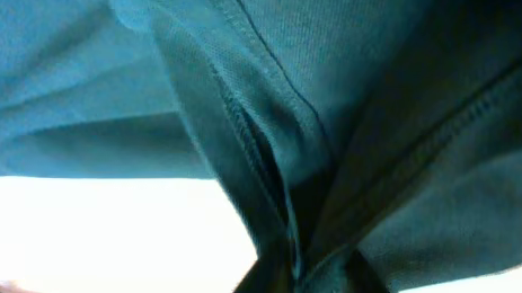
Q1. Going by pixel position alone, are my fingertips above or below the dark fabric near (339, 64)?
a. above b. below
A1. b. below

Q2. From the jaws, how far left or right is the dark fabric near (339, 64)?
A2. Right: 0.8 cm

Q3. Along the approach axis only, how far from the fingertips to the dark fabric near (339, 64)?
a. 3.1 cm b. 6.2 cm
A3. a. 3.1 cm

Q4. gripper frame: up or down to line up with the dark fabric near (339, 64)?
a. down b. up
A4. b. up

